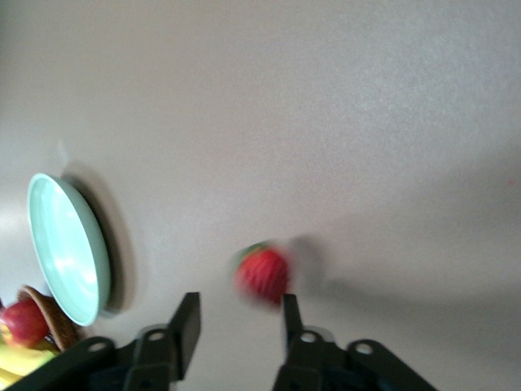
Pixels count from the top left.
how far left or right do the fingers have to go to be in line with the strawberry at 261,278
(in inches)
About 0.4 inches to the right, I think.
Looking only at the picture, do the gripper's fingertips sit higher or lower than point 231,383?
The gripper's fingertips are higher in the picture.
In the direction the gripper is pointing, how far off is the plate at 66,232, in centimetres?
I'd say 30.0 centimetres.
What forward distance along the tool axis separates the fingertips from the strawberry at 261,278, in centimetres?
Estimated 1.1 centimetres.
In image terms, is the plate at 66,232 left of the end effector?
Yes
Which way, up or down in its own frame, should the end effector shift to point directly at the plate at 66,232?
Move down.
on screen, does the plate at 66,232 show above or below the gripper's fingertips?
In the photo, the plate at 66,232 is above the gripper's fingertips.
